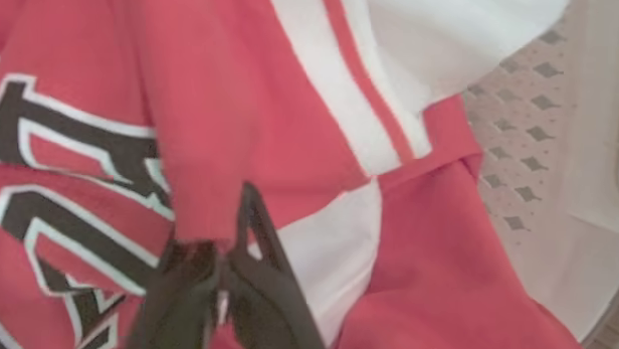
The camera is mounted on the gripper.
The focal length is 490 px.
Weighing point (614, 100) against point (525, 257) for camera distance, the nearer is point (614, 100).
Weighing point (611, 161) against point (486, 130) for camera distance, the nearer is point (611, 161).
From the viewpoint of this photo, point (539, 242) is 216 millimeters away.
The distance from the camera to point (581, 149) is 198 millimeters.
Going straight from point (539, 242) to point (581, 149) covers 43 millimeters.
